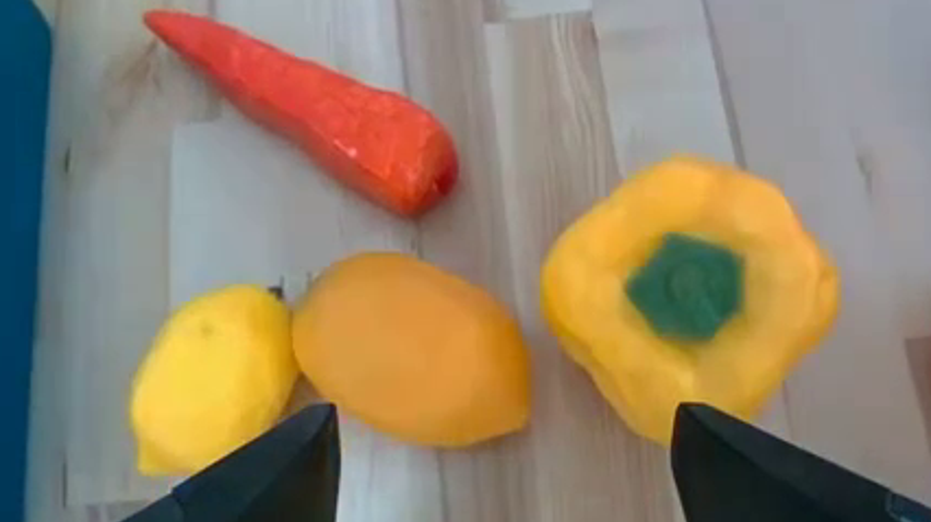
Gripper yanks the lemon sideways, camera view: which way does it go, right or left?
Right.

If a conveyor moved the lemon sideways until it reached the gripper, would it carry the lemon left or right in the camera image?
Right.

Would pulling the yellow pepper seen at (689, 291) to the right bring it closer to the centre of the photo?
No.

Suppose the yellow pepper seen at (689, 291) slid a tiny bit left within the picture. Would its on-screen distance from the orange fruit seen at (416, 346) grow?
No.

